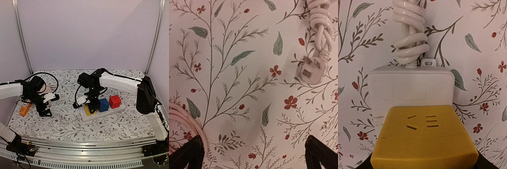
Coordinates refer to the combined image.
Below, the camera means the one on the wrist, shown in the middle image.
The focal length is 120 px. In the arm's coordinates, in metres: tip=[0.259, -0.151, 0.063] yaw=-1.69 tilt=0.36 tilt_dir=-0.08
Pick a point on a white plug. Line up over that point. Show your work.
White plug: pixel (311, 70)
Spot straight below the gripper: (255, 117)
Offset right in the picture: about 0.066 m
Offset up in the picture: about 0.062 m
Picture right, in the arm's axes = (cos(yaw), sin(yaw)) = (cos(-1.69), sin(-1.69)) = (-0.119, -0.993)
Picture up, in the arm's axes = (-sin(yaw), cos(yaw)) = (0.993, -0.119)
Move = offset right * picture right + offset up * picture up = 0.066 * (-0.119, -0.993) + 0.062 * (0.993, -0.119) = (0.054, -0.073) m
Goal = tip + move = (0.259, -0.151) + (0.054, -0.073) = (0.313, -0.224) m
Length of the move = sqrt(0.054^2 + (-0.073)^2) = 0.091 m
Already lined up (within 0.02 m)? 0.091 >= 0.02, so no
